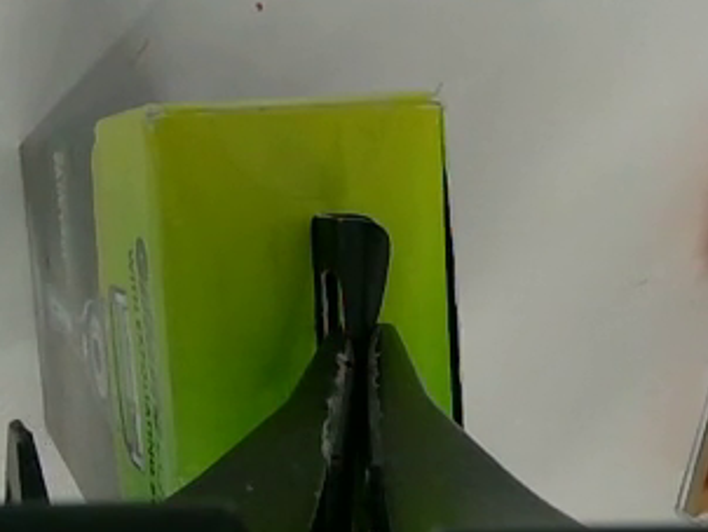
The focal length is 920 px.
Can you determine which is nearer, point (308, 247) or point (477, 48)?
point (308, 247)

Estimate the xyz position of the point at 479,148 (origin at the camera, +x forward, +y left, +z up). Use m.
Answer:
(0.404, -0.055, 0.052)

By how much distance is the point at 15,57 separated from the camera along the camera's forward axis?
0.942ft

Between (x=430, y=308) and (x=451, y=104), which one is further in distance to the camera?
(x=451, y=104)

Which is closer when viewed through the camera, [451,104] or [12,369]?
[12,369]

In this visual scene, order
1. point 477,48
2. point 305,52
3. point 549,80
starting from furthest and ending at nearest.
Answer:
point 549,80, point 477,48, point 305,52

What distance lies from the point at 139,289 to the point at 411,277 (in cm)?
4.5

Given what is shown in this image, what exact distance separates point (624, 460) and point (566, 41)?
281mm

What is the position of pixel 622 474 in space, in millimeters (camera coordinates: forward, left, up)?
(571, -166, -129)

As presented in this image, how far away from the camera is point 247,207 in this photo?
14.4 centimetres

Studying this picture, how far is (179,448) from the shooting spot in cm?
14.4

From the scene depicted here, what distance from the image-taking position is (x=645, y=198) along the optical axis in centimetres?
47.8

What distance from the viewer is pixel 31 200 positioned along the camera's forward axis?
0.992 ft

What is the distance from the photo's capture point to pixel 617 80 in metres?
0.432

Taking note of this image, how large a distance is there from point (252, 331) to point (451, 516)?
7.5 centimetres

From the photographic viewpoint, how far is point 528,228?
440mm

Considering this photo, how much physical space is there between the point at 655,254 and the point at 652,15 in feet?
0.446

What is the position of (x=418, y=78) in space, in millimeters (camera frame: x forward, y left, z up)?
(371, -26, 76)

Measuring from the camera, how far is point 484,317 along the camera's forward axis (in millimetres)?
449

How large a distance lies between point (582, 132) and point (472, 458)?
36.5 cm

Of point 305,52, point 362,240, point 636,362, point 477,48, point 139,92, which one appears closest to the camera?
point 362,240

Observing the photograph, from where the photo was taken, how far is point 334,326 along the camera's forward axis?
147mm

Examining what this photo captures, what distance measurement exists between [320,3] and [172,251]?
21.7 cm
